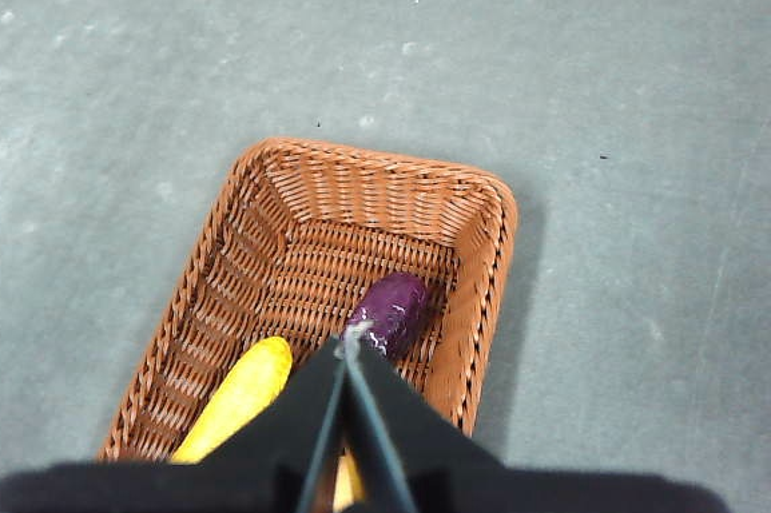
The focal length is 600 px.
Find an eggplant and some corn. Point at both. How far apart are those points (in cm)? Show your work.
Eggplant: at (392, 303), depth: about 36.5 cm
Corn: at (253, 384), depth: about 35.6 cm
Difference across the image: about 9.5 cm
Depth difference = 36.5 - 35.6 = 0.9 cm
Straight-line distance = sqrt(difference across the image^2 + depth difference^2) = sqrt(9.5^2 + 0.9^2) = 9.5 cm
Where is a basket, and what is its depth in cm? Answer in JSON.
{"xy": [312, 219], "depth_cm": 45.0}
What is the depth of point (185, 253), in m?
0.46
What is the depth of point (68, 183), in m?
0.51
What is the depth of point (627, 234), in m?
0.42
